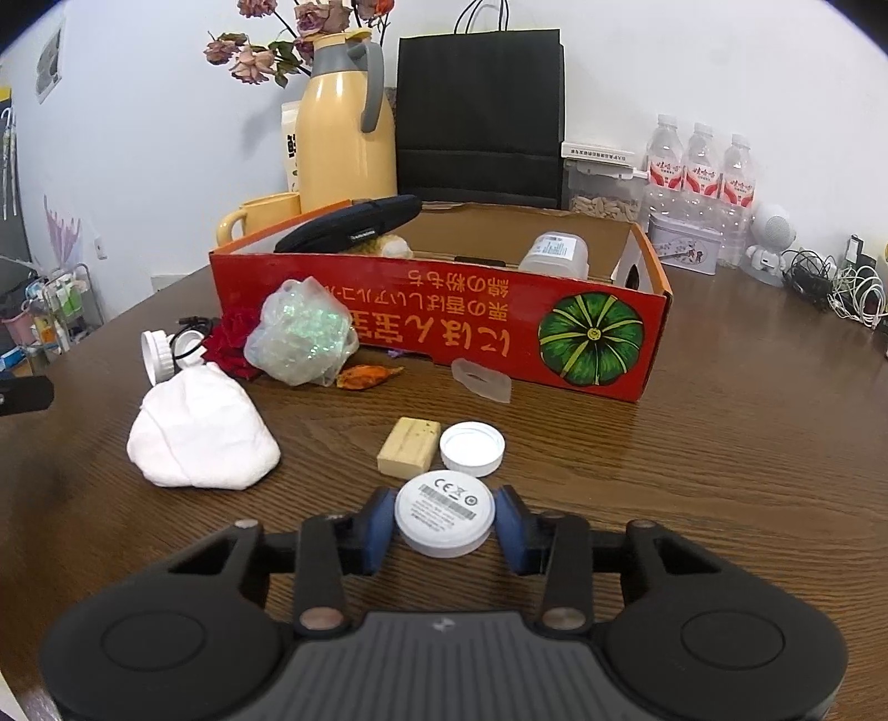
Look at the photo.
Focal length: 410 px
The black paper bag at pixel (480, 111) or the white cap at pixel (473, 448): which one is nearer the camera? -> The white cap.
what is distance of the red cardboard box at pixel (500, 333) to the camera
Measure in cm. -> 23.5 centimeters.
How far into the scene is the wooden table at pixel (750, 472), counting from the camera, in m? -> 0.182 meters.
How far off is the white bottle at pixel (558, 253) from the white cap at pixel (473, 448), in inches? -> 5.9 inches.
